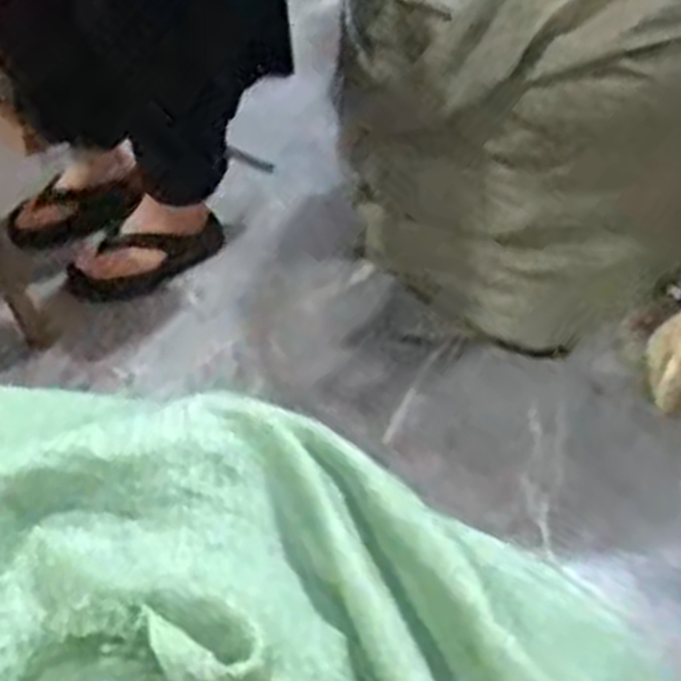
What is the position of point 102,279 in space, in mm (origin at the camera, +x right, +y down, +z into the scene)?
(-359, -92, 1767)

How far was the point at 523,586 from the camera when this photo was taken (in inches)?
34.89

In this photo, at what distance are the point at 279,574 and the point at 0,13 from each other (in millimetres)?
1086

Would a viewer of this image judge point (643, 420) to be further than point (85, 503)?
Yes

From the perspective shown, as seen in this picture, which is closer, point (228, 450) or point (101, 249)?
point (228, 450)

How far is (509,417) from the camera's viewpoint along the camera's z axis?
155.3 centimetres

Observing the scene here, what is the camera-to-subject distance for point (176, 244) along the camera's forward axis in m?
1.812

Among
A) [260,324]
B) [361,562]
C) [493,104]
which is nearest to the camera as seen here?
[361,562]

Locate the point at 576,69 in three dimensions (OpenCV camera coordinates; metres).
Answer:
(0.277, -0.318, 1.344)

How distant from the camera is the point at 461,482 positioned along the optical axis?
154.9 centimetres

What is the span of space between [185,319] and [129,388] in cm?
12.8

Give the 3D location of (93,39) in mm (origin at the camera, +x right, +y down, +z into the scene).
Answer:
(-357, -436, 1675)

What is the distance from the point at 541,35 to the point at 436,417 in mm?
527

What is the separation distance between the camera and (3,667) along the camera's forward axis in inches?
30.19

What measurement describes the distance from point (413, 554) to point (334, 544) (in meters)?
0.058

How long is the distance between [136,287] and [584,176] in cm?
69.5

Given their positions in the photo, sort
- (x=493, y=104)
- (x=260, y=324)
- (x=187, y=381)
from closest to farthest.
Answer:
(x=493, y=104), (x=187, y=381), (x=260, y=324)

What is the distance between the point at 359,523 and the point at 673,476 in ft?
2.441

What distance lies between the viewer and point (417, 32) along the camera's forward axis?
1.475 meters

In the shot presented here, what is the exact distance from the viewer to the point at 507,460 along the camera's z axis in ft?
5.055

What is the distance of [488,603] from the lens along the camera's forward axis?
0.782 m

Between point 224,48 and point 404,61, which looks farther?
point 224,48

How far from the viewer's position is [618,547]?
4.699 feet
